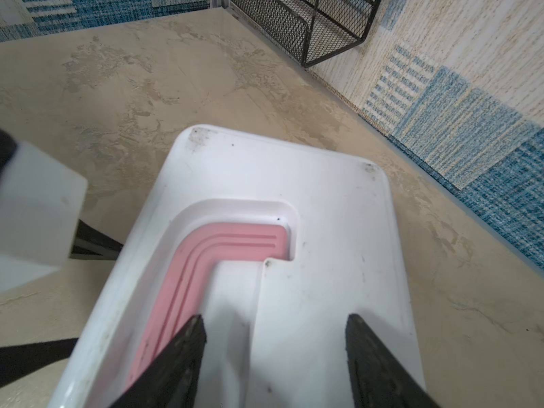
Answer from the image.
Does the camera see the recessed pink handle at <198, 254> at a greater distance than the spot at pixel <163, 51>?

no

Does the spot at pixel <470, 58> sit beyond the 20 in mark from the camera?

no

Next, the distance between the spot at pixel <262, 366> and the recessed pink handle at <198, 254>. Give it in inches. Leave out the unit.

2.2

Who is nearer to the camera, the spot at pixel <61, 296> or the spot at pixel <262, 366>?

spot at pixel <262, 366>

Find the distance between the spot at pixel <540, 341> and the camera. Give it in inches. Leave out the unit.

9.4

is the spot at pixel <314, 99> further away than 8 in from cam

yes

Tell me how far into the scene the spot at pixel <147, 123> sits, measured from the camera. Give it in inches. Leave out the unit.

12.3

